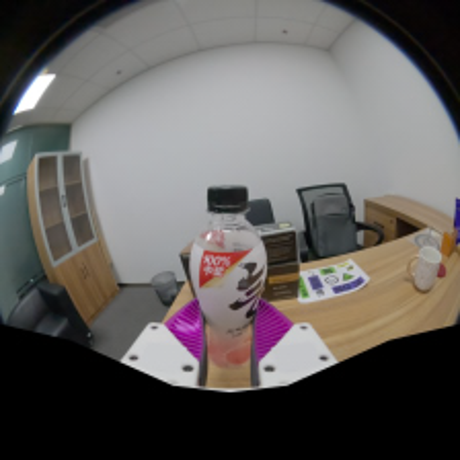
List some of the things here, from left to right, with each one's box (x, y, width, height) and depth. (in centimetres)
- gray trash bin: [150, 271, 29, 35], 153.0 cm
- dark brown box: [179, 242, 16, 54], 40.4 cm
- black mesh office chair: [246, 197, 29, 29], 133.8 cm
- dark brown box: [255, 222, 43, 43], 35.3 cm
- dark brown box: [263, 261, 37, 41], 37.2 cm
- black mesh office chair: [296, 183, 88, 78], 99.9 cm
- colorful sticker sheet: [298, 259, 72, 45], 38.8 cm

